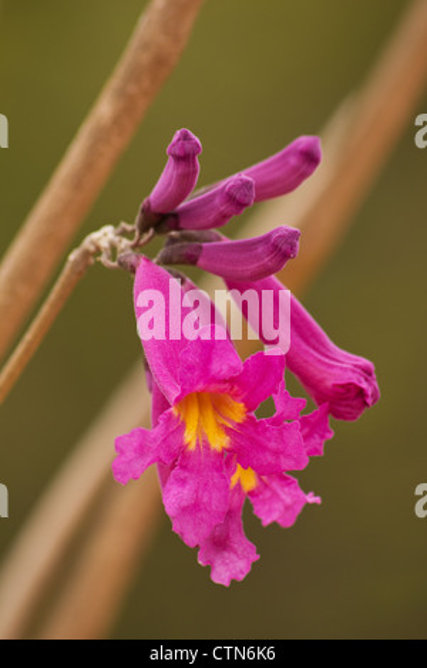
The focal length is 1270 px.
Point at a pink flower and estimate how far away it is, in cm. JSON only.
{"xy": [205, 421], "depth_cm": 25.5}
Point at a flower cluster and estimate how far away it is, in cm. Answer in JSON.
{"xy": [215, 373], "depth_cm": 24.6}
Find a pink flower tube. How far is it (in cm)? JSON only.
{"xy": [319, 358], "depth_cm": 27.6}
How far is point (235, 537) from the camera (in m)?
0.253
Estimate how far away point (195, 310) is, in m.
0.264
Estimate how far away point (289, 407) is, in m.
0.252
